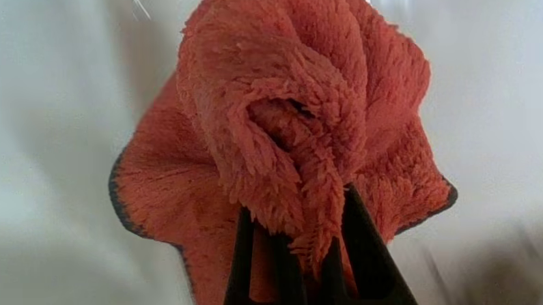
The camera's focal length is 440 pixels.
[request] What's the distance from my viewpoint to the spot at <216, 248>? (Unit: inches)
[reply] 5 in
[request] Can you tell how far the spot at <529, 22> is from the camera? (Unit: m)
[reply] 0.29 m
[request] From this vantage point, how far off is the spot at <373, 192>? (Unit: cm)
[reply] 12 cm
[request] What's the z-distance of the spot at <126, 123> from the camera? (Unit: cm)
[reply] 27 cm
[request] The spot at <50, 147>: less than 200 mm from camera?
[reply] no
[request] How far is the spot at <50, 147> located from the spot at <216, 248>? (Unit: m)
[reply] 0.22 m
